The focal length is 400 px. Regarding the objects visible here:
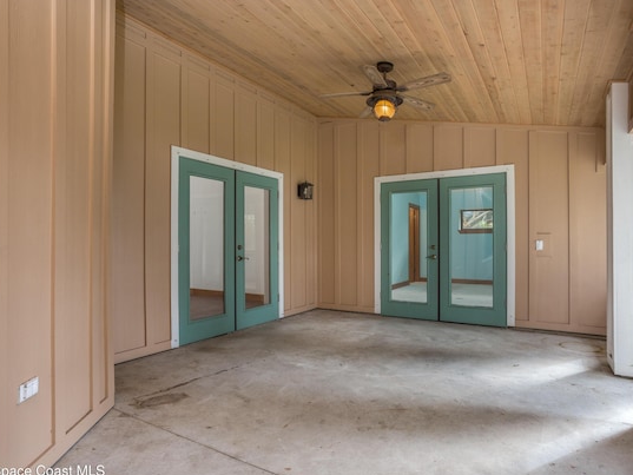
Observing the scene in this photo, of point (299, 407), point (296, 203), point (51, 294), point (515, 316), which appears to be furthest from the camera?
point (296, 203)

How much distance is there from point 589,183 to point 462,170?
5.75 ft

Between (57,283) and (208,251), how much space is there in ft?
10.3

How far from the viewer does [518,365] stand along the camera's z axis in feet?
13.8

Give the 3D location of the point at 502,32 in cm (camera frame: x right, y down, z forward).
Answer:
(165, -182, 353)

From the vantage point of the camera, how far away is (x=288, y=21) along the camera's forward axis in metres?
3.97

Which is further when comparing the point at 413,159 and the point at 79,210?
the point at 413,159

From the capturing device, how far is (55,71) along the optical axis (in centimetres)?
238

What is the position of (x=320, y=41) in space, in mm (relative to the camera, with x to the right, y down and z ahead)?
(40, -2107, 4307)

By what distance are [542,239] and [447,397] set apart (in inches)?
144

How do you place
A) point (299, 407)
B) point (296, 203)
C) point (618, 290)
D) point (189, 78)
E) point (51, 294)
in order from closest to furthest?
point (51, 294) < point (299, 407) < point (618, 290) < point (189, 78) < point (296, 203)

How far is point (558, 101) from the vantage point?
4925 mm

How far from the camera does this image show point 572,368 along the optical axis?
4126mm

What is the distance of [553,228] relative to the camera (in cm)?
582

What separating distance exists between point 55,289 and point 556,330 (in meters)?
6.19

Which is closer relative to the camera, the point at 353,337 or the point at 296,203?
the point at 353,337

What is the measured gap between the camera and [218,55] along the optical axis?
5.12 meters

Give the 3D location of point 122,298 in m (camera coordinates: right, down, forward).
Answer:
(-2.09, 0.66, 4.30)

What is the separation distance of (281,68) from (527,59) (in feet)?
9.71

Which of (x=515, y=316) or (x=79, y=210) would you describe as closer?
(x=79, y=210)

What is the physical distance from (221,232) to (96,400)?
301cm

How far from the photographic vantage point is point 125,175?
4.36 metres

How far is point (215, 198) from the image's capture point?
5.54m
